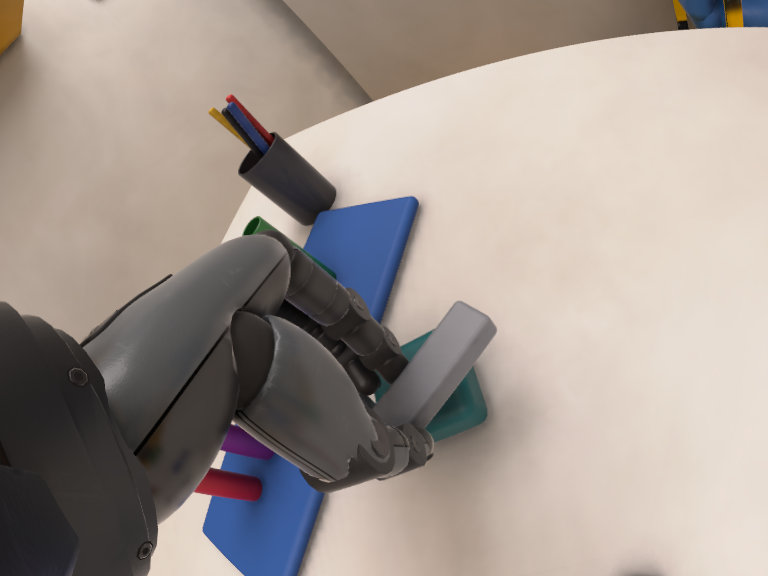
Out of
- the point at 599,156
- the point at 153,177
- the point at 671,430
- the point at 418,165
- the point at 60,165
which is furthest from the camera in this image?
the point at 153,177

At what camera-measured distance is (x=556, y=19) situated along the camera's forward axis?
3.494 feet

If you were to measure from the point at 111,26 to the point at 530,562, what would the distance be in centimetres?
169.5

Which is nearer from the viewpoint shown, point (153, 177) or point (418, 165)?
point (418, 165)

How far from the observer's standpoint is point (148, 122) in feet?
3.550

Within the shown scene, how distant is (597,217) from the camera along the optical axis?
22.5cm

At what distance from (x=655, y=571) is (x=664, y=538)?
0.018 m

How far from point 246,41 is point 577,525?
1.842 meters

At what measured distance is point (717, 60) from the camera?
7.92 inches

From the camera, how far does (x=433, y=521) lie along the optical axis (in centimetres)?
19.7

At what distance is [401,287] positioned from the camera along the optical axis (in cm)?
30.1

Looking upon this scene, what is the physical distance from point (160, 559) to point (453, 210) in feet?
1.669

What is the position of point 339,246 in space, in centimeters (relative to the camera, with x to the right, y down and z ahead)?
(-4.1, -3.9, 35.1)

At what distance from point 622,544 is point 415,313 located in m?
0.207

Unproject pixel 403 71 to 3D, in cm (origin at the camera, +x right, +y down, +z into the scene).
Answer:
(9.0, -99.5, 155.3)

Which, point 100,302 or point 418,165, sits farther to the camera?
point 100,302

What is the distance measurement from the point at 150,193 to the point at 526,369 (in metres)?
1.329

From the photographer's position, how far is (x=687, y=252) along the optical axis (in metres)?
0.177

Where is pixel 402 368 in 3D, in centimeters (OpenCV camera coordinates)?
(0.9, 3.8, 17.5)

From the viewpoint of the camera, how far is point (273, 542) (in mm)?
234

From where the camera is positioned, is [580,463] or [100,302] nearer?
[580,463]

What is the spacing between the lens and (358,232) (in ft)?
1.127

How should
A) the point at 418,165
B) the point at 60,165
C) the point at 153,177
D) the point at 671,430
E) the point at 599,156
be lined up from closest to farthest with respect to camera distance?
1. the point at 671,430
2. the point at 599,156
3. the point at 418,165
4. the point at 60,165
5. the point at 153,177
